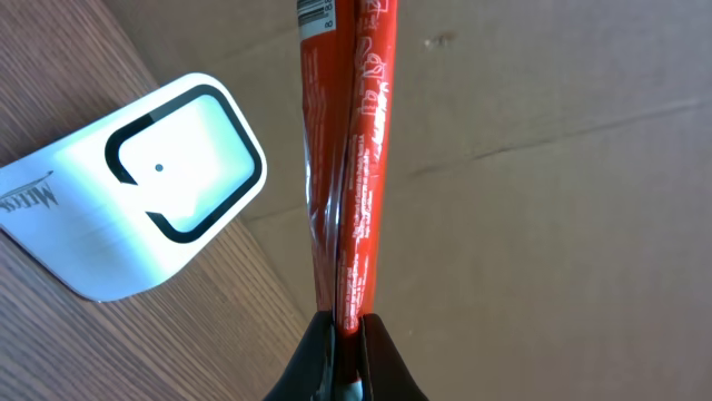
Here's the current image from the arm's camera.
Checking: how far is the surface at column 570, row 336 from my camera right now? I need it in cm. Its depth is about 36.8 cm.
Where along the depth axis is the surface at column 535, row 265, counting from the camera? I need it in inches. 13.1 in, roughly.
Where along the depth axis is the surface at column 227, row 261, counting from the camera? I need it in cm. The camera is 31.6 cm from the surface at column 227, row 261.
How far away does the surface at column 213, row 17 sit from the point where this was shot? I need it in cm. It's about 27.6 cm away.
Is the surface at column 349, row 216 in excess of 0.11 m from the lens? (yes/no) No.
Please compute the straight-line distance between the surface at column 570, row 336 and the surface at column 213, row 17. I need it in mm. Looks like 444 mm.
